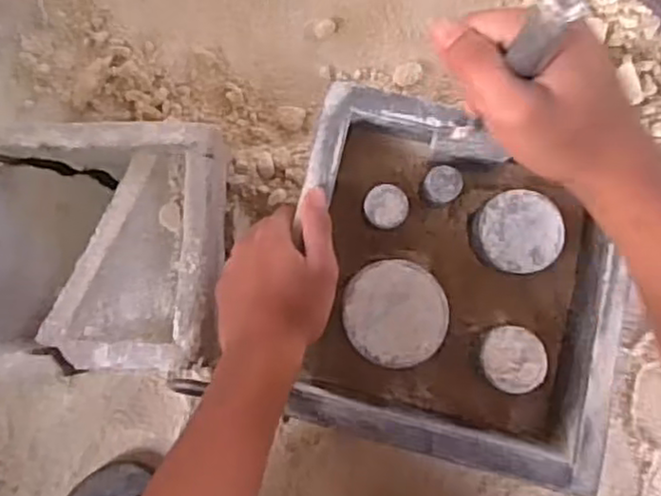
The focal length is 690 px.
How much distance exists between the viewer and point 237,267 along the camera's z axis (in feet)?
1.620

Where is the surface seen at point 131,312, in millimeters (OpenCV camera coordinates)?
(-161, 47, 554)

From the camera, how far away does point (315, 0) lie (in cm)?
63.6

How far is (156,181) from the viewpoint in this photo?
21.74 inches

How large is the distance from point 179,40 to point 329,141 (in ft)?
0.734

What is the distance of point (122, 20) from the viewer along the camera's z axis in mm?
631

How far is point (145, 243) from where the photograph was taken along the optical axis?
555 mm

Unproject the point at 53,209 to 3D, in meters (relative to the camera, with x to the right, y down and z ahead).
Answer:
(-0.245, -0.037, 0.589)

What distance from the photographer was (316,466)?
2.074 feet

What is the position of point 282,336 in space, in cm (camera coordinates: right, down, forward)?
(-3.4, 5.3, 46.1)

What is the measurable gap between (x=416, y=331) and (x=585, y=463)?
14.0 cm

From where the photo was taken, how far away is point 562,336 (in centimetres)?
57.2

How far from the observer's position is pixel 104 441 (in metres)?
0.629

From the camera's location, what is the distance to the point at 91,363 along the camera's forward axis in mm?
530
